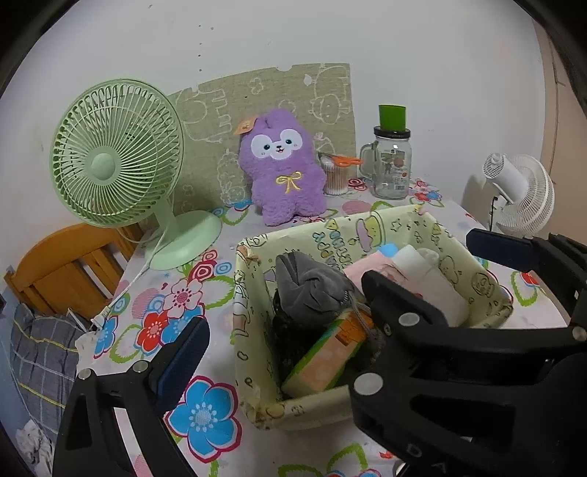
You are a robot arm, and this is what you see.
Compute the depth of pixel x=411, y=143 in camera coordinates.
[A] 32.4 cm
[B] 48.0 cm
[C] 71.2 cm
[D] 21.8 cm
[B] 48.0 cm
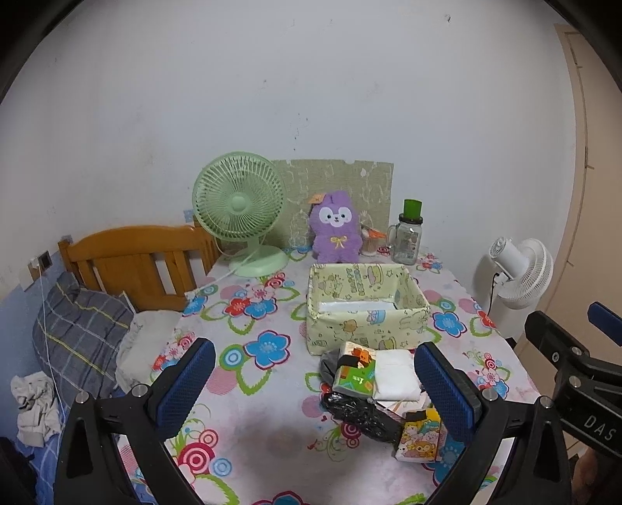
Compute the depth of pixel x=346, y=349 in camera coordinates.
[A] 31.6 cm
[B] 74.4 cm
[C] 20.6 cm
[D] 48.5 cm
[A] 31.6 cm
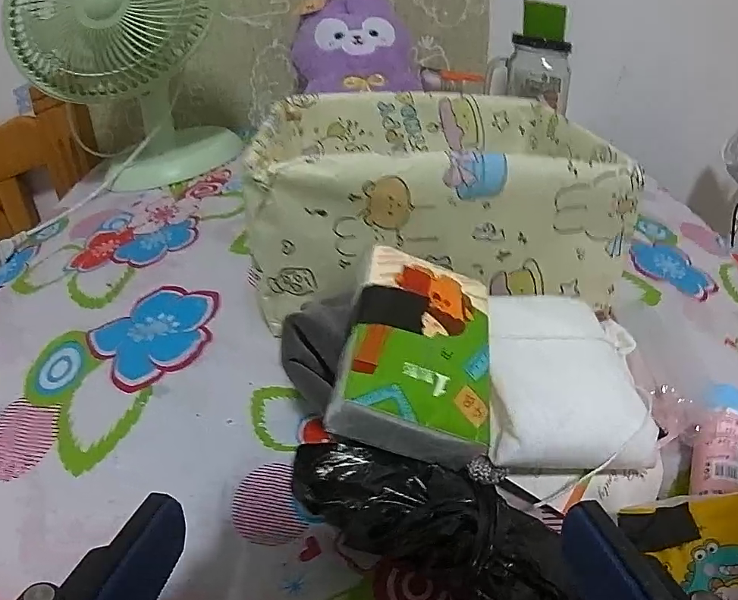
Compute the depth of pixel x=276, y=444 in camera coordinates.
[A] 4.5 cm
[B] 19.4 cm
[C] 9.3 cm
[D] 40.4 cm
[B] 19.4 cm
